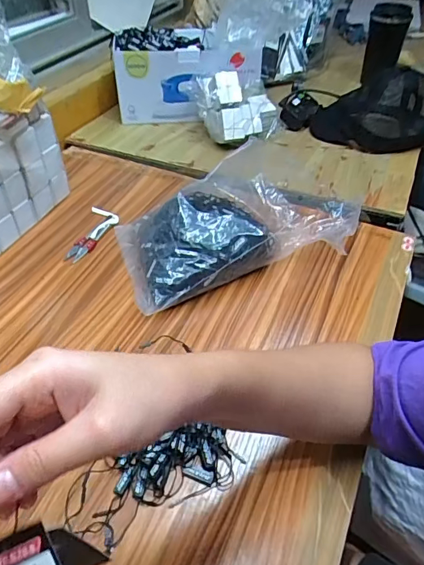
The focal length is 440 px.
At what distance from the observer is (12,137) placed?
56.3 cm

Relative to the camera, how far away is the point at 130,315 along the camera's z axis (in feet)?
1.700

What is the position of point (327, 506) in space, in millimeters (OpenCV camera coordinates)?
(98, 191, 378)

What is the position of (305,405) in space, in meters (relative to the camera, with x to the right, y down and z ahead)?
(0.066, 0.087, 0.312)

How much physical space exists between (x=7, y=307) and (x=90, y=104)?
1.669 feet

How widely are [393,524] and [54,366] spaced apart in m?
1.035

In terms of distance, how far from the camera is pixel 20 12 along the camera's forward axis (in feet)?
2.932

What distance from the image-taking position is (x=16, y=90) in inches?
18.85

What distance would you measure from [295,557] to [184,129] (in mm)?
751

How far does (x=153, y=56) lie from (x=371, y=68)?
1.700ft

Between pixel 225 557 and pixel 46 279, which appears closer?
pixel 225 557

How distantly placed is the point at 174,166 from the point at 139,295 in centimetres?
32.5

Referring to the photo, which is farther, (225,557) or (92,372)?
(225,557)

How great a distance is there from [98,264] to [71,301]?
71 mm

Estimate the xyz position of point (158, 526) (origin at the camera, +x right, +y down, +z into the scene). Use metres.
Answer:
(-0.044, 0.201, 0.365)

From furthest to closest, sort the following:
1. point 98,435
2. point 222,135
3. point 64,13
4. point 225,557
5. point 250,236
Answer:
point 64,13
point 222,135
point 250,236
point 225,557
point 98,435

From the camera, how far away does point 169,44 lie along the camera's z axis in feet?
2.739

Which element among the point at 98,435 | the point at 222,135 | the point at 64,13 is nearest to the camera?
the point at 98,435

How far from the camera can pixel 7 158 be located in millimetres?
567

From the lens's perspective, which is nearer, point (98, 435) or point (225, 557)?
point (98, 435)

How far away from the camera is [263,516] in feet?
1.224

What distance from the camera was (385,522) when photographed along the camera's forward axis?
39.31 inches

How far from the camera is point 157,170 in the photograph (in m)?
0.762
